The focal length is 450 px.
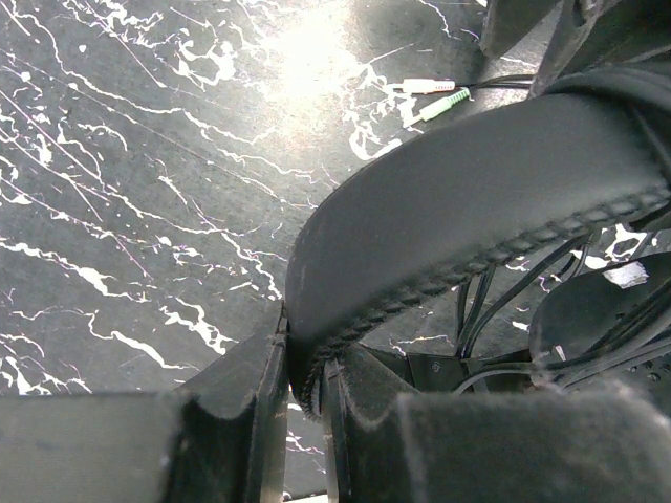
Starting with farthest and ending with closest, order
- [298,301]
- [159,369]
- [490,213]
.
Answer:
[159,369], [298,301], [490,213]

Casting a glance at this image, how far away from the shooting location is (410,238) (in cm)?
8.2

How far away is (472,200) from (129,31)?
0.32m

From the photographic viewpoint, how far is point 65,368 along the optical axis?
365mm

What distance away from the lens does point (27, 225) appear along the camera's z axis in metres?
0.34

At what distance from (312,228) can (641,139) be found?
63mm

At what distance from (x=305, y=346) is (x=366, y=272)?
0.91 inches

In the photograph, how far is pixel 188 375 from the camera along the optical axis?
363mm

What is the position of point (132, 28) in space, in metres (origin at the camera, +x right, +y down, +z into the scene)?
(-0.141, -0.154, 0.306)

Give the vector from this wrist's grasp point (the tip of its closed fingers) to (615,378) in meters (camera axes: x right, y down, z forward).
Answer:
(0.117, 0.029, 0.027)

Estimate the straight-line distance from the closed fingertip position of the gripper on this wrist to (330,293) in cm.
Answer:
5.8

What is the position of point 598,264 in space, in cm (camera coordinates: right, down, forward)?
(18.8, 1.0, 33.3)

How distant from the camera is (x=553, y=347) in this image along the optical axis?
0.19 meters

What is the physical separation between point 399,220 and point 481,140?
0.02 metres

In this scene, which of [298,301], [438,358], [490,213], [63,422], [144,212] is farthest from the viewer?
[144,212]

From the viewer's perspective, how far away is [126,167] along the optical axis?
0.33 metres

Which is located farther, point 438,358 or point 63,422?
point 438,358

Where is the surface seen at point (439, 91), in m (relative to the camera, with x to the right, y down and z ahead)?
(0.070, -0.108, 0.311)

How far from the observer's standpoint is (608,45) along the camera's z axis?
0.17 meters

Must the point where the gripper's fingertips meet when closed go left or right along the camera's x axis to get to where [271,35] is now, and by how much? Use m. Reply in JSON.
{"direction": "left", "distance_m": 0.033}

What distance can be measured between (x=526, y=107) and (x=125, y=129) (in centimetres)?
30.9

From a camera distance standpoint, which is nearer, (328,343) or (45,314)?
(328,343)

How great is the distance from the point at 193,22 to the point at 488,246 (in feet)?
0.99

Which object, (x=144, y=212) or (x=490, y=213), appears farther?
(x=144, y=212)

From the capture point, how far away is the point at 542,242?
74 millimetres

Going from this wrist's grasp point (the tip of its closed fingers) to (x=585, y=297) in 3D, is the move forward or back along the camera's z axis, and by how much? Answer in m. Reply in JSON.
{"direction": "forward", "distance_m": 0.047}

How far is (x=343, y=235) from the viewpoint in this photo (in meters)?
0.09
